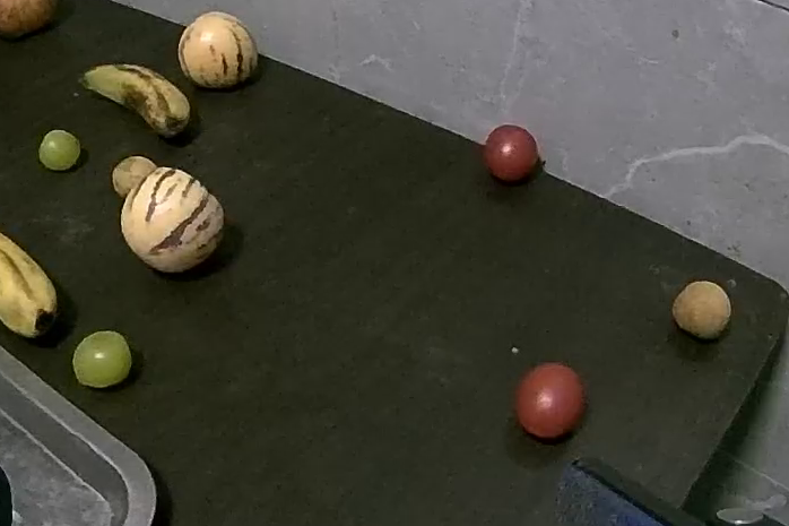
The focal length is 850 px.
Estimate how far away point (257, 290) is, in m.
0.436
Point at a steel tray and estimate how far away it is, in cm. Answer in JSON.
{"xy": [116, 480], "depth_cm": 34.4}
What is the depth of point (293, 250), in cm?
45.6
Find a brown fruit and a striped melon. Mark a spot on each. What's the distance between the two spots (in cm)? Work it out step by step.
Brown fruit: pixel (701, 307), depth ~ 36.2 cm
Striped melon: pixel (170, 220), depth ~ 41.7 cm
Difference in the image plane ~ 25.5 cm
Depth difference = 41.7 - 36.2 = 5.5 cm
Distance = sqrt(difference in the image plane**2 + depth difference**2) = sqrt(25.5**2 + 5.5**2) = 26.1 cm
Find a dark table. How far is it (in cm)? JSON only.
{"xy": [365, 344], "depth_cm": 40.2}
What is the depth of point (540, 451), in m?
0.346
